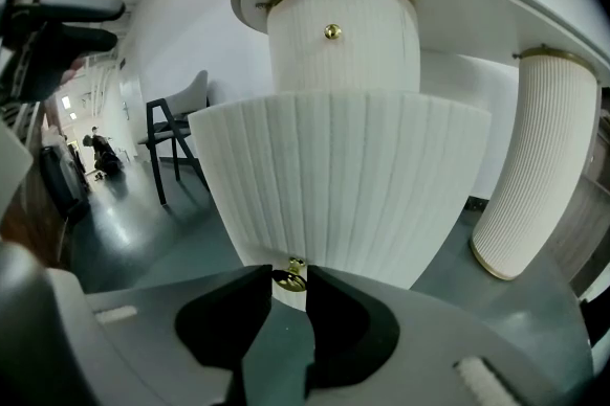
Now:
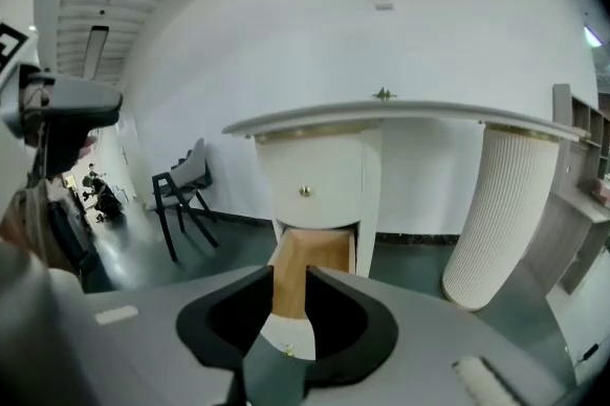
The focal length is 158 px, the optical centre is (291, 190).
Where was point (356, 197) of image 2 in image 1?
[400, 62]
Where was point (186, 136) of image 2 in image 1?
[188, 76]
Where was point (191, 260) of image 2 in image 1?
[181, 204]
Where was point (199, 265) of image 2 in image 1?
[190, 211]
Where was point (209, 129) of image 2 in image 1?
[214, 64]
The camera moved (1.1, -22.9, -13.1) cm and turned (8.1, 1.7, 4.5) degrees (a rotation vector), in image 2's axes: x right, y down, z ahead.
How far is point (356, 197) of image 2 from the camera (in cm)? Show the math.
Same point in image 1: (400, 62)
Lens distortion: too large to triangulate
Estimated depth ≈ 37.0 cm
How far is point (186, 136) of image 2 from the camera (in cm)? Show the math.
Same point in image 1: (188, 76)
Lens distortion: too large to triangulate
Estimated depth ≈ 121.3 cm
